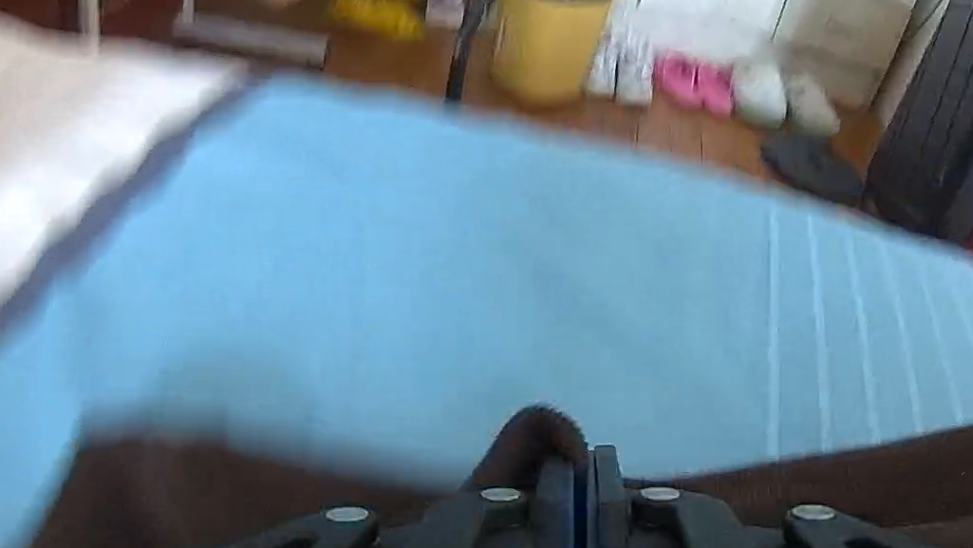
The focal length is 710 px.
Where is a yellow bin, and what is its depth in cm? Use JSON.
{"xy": [554, 6], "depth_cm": 120.9}
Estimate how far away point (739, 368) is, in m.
0.281
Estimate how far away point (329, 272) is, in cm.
27.0
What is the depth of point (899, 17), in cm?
155.7
